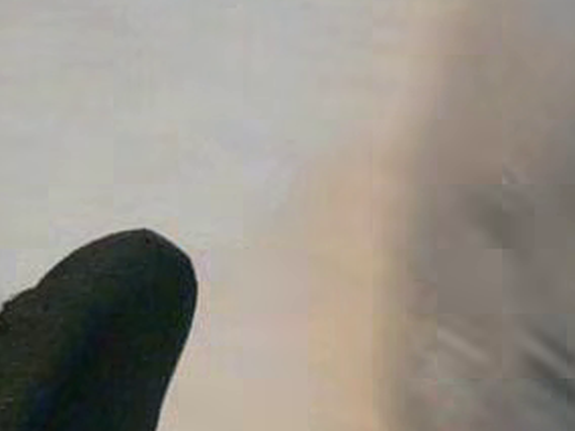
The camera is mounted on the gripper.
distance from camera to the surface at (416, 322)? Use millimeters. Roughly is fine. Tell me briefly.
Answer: About 385 mm.
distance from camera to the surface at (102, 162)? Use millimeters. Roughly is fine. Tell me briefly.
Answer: About 549 mm.
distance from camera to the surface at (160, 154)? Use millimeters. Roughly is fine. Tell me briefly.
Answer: About 548 mm.
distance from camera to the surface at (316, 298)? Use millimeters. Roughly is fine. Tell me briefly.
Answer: About 415 mm.
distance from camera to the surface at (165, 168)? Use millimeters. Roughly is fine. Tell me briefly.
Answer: About 534 mm.
